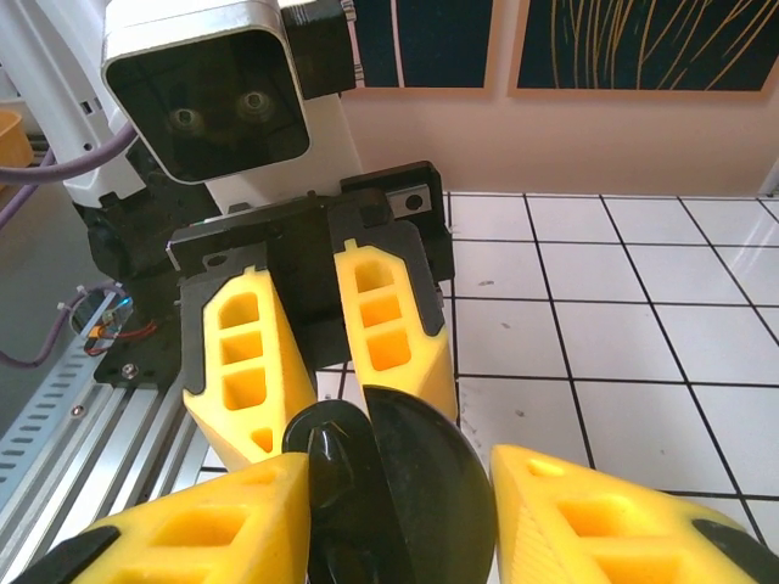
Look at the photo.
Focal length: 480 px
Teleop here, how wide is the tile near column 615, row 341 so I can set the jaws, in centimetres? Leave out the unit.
9.4
